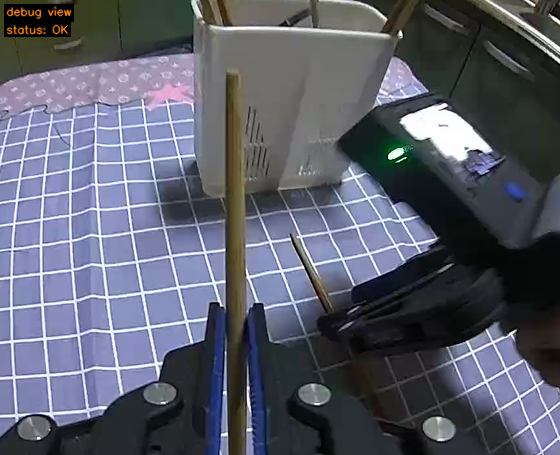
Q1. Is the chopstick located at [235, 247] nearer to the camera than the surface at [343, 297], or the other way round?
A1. The chopstick located at [235, 247].

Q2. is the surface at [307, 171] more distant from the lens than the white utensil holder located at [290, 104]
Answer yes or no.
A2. Yes.

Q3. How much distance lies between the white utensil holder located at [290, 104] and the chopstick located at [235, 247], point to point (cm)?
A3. ~17.7 cm.

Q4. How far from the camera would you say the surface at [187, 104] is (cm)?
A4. ~41.5 cm.

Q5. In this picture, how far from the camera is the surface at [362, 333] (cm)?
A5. ~18.3 cm.

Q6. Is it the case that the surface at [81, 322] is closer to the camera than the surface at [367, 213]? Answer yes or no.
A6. Yes.

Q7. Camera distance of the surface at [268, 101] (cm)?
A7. ~27.0 cm.

